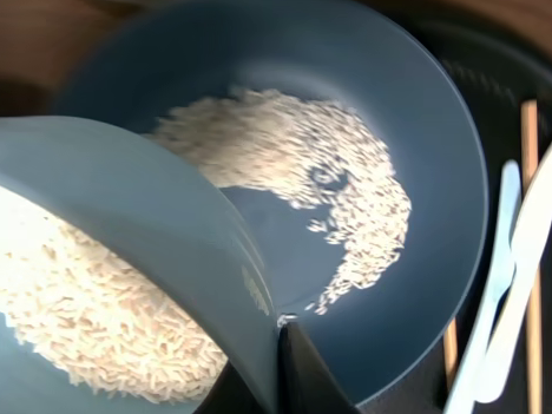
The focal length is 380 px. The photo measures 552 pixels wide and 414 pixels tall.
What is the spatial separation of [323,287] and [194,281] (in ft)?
0.53

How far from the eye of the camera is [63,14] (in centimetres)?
19.0

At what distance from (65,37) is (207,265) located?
0.18 metres

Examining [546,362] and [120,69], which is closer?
[120,69]

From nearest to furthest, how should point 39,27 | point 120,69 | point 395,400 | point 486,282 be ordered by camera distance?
1. point 120,69
2. point 39,27
3. point 486,282
4. point 395,400

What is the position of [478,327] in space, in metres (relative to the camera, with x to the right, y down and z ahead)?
(0.121, 0.072, 0.228)

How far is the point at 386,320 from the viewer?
0.21 m

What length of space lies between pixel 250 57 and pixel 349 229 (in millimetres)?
105

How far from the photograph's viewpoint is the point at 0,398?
117 millimetres

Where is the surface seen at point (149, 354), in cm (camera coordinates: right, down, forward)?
(-4.2, 4.9, 12.6)

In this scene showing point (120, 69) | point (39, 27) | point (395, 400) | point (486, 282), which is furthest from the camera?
point (395, 400)

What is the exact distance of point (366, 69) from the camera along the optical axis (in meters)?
0.17

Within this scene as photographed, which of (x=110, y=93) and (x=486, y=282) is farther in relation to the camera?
(x=486, y=282)

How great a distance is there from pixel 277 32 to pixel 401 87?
5.9cm

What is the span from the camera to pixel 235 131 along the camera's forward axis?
0.612 feet

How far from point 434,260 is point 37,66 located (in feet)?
0.74

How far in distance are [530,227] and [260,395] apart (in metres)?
0.22

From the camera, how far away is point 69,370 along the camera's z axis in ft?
0.42

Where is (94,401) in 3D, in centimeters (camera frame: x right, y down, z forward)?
(-6.1, 6.6, 12.7)

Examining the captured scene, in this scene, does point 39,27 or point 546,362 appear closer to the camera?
point 39,27

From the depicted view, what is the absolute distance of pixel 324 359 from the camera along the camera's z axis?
21.6 cm

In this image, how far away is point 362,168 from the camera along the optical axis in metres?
0.21

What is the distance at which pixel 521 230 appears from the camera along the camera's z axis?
22.0 centimetres
